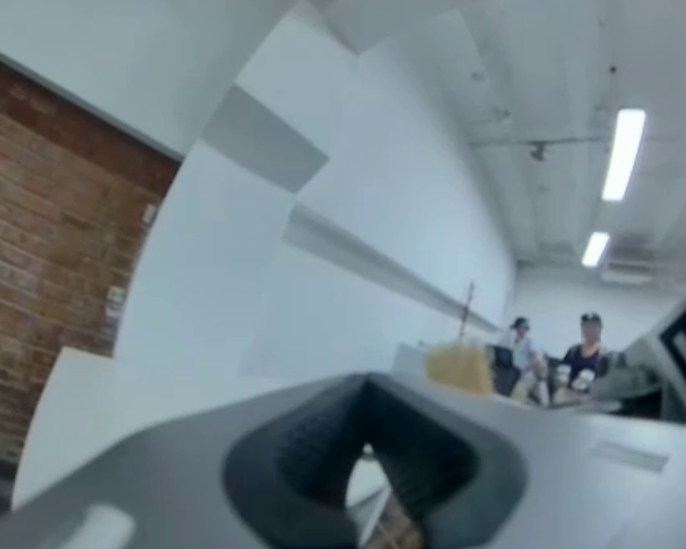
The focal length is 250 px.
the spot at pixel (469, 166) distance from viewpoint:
2268 mm
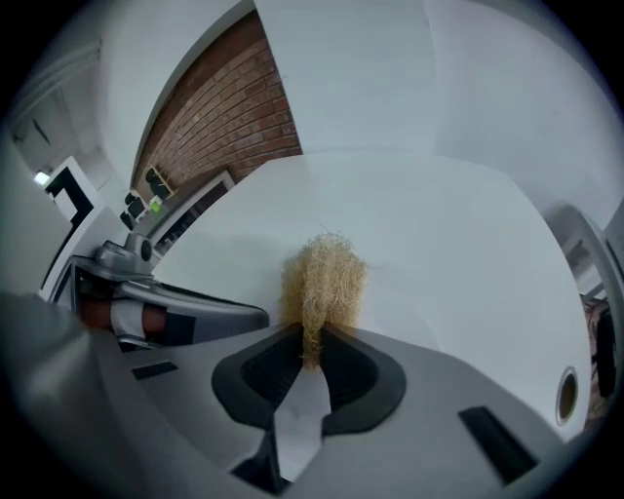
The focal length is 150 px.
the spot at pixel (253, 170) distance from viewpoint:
811 mm
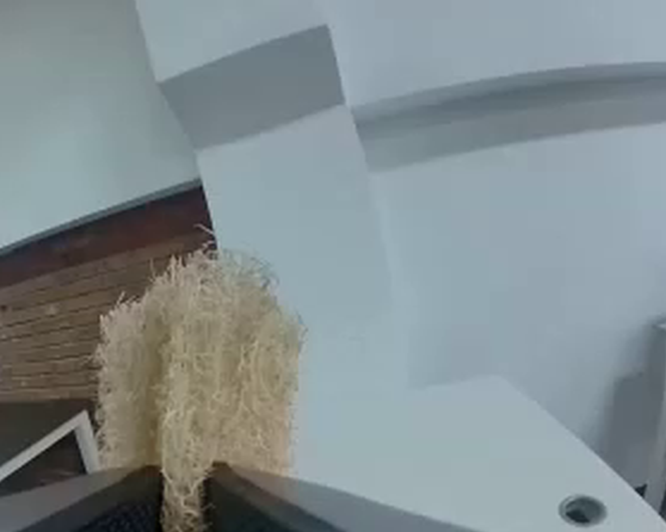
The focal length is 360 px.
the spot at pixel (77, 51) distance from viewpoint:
871 mm
